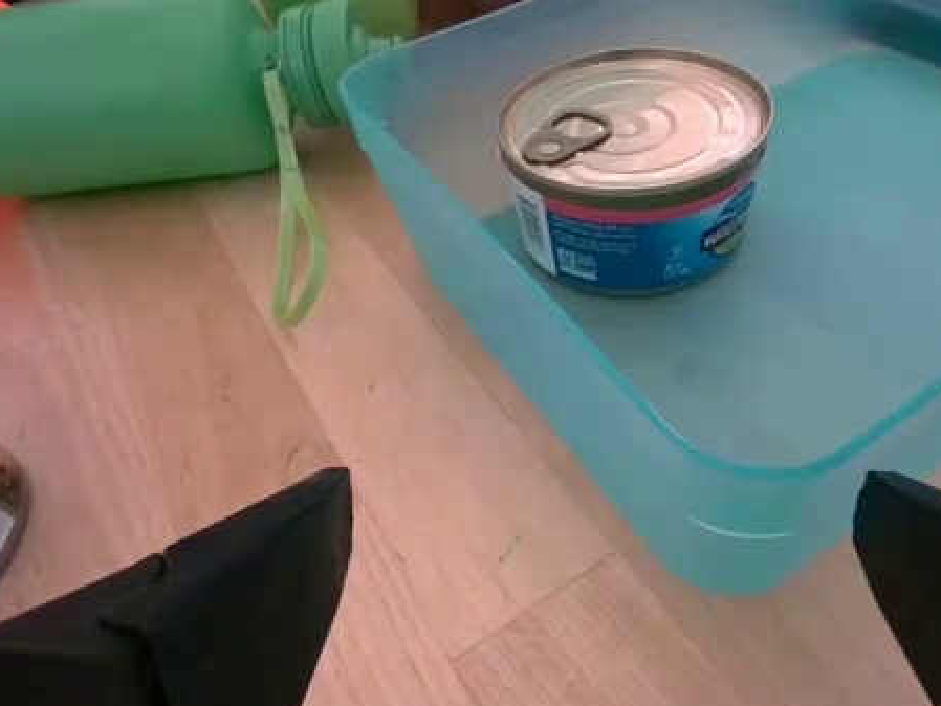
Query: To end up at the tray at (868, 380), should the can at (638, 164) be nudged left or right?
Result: Right
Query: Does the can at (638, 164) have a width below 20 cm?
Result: Yes
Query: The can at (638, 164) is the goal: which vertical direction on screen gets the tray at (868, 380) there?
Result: Up
